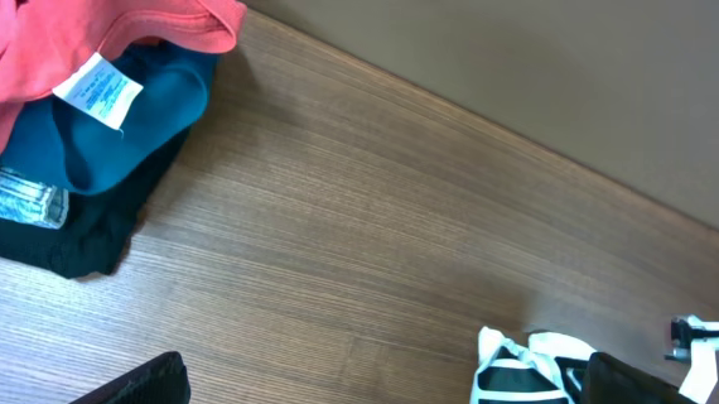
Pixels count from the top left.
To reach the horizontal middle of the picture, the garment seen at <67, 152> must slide right.
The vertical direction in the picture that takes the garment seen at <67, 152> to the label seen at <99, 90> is up.
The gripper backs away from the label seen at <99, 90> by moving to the right.
